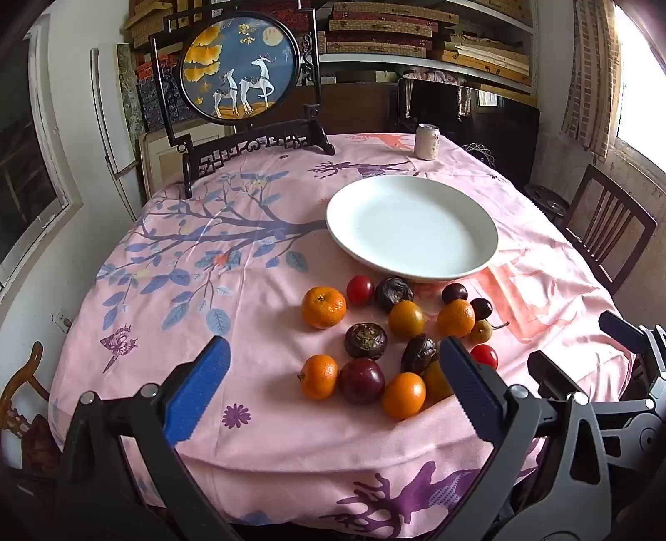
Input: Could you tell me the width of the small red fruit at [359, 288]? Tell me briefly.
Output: 2.9 centimeters or so.
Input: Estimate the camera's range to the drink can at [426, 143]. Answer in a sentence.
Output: It's about 57.0 centimeters away.
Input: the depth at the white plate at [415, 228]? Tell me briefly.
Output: About 37.2 centimeters from the camera.
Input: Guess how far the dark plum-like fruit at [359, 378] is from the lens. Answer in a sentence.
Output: I'd estimate 18.9 centimeters.
